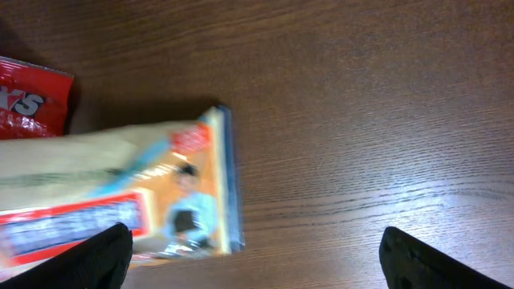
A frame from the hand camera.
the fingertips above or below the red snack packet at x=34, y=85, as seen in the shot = below
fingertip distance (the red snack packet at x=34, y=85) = 9 in
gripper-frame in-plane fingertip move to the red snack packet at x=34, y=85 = left 7 in and up 1 in
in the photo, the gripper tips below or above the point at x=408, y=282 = above
